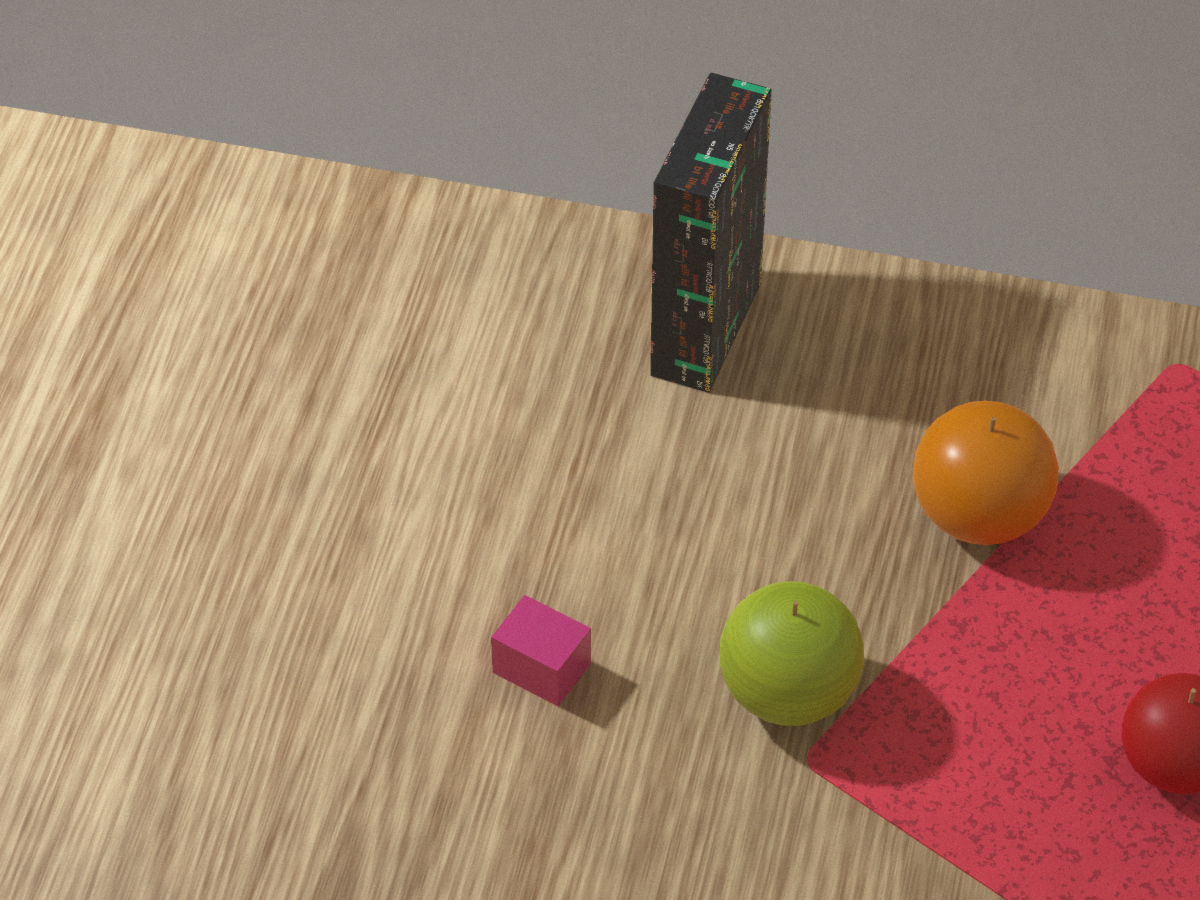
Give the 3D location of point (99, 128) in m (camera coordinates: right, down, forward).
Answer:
(-0.311, -0.200, 2.033)

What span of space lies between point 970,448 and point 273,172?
0.494 meters

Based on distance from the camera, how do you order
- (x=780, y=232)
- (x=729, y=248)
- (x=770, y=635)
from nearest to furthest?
(x=770, y=635), (x=729, y=248), (x=780, y=232)

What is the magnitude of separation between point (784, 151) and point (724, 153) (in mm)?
1486

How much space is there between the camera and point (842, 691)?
171.5 cm

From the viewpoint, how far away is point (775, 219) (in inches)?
126.33

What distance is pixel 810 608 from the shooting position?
67.43 inches

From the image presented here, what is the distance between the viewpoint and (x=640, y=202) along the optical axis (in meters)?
3.223

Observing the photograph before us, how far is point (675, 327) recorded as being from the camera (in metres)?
1.864

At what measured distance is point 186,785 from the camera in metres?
1.729

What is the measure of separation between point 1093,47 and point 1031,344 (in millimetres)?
1502

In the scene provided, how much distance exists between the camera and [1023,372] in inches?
75.12

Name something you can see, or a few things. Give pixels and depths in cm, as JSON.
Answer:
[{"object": "block", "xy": [541, 650], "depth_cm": 174.3}]

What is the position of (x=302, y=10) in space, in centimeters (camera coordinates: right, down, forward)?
(-30.9, -45.6, 339.5)

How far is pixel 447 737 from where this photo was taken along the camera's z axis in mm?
1748

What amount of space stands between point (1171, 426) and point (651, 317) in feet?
1.003

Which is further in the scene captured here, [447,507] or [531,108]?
[531,108]

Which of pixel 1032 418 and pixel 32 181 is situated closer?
pixel 1032 418
